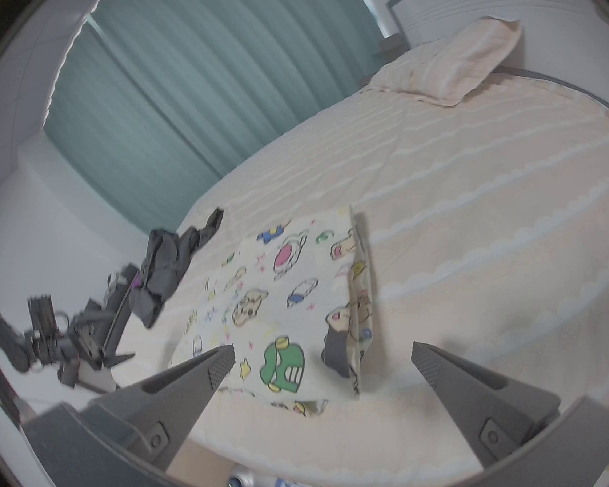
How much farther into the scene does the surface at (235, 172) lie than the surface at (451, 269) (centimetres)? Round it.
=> 109 centimeters
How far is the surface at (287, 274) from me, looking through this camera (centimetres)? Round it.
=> 21 centimeters
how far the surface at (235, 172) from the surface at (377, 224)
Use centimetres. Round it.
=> 124 centimeters
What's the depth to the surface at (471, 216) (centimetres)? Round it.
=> 15 centimeters
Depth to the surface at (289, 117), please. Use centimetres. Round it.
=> 135 centimeters
